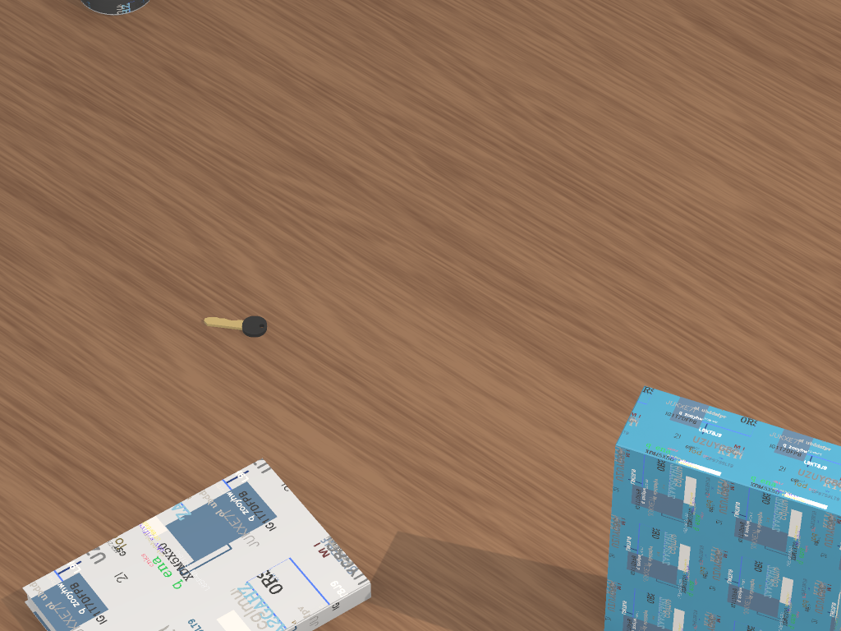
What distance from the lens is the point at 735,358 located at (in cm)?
251.4

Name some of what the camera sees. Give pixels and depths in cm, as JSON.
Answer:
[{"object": "key", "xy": [245, 325], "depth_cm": 253.5}]

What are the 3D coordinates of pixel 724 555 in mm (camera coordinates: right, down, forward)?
(205, 162, 2213)

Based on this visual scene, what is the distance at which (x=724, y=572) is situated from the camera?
2.225m

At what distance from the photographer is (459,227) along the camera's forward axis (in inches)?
102.64

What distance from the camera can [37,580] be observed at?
2.355 meters

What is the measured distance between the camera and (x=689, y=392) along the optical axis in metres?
2.492

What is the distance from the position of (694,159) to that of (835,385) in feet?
0.847

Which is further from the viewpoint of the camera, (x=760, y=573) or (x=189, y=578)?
(x=189, y=578)

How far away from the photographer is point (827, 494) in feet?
7.036

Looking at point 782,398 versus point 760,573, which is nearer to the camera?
point 760,573

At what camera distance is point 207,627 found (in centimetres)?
232.7

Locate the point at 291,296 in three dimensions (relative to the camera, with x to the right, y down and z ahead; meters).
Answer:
(-0.100, -0.015, 2.560)

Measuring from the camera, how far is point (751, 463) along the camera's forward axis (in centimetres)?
216.2

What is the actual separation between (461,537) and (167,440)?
23.9 centimetres

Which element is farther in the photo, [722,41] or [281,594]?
[722,41]

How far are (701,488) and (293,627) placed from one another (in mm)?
335

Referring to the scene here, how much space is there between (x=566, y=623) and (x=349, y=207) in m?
0.441
